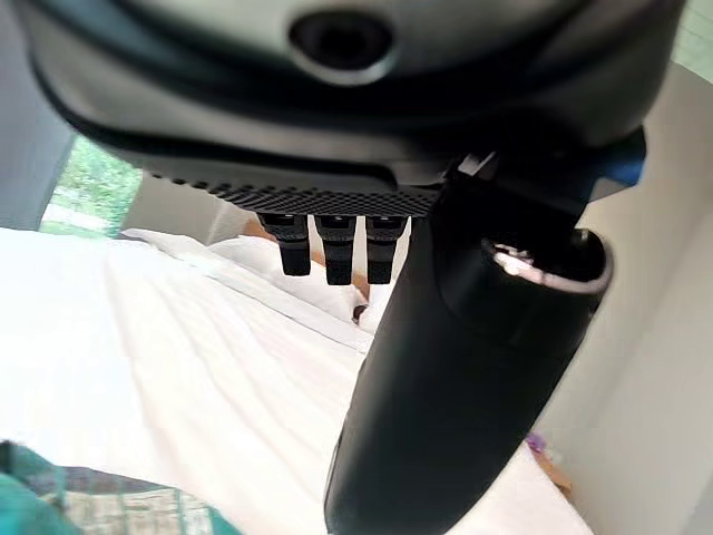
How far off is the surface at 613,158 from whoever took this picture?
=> 0.062 m
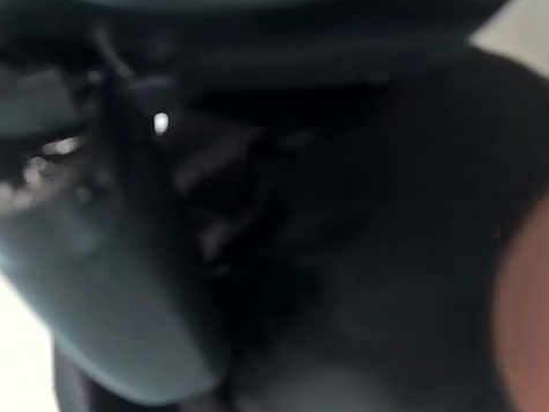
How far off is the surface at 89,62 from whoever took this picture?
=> 0.057 m
